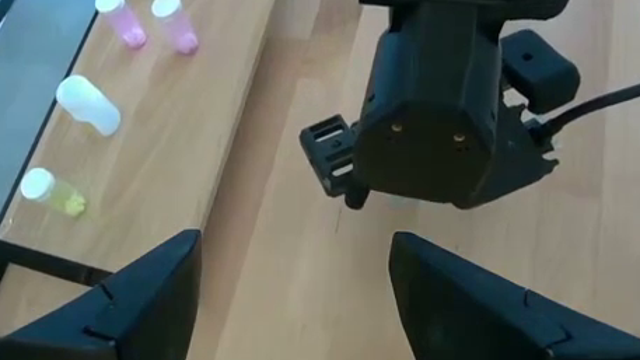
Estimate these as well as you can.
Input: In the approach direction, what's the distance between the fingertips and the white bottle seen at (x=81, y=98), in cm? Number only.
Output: 29.7
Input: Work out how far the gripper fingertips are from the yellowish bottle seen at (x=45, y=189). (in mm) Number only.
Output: 314
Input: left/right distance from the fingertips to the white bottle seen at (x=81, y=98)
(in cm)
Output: left: 16.3
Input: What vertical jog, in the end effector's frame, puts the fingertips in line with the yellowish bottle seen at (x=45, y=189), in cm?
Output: down: 7.9
